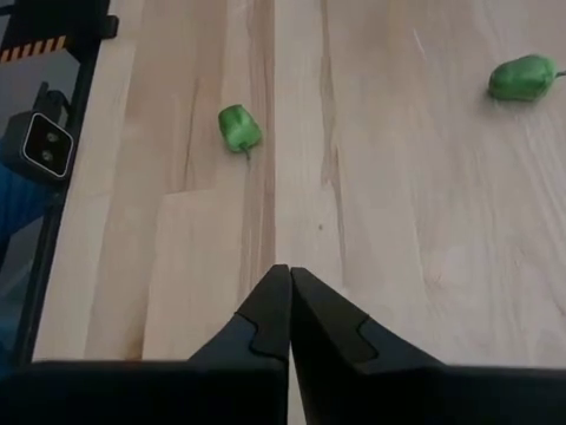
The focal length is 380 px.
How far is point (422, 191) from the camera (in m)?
0.258
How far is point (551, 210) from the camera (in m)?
0.234
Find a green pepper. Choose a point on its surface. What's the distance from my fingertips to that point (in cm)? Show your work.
Where the fingertips would meet: pixel (293, 281), depth ≈ 10.9 cm
Green pepper: pixel (522, 77), depth ≈ 24.6 cm
Ahead = object depth - fingertip depth = 24.6 - 10.9 = 13.7 cm
Right of the fingertips ≈ 16.3 cm
Down from the fingertips ≈ -10.8 cm
Distance = √(ahead² + right² + down²) = √(13.7² + 16.3² + (-10.8)²) = 23.9 cm
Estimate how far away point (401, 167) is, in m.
0.267
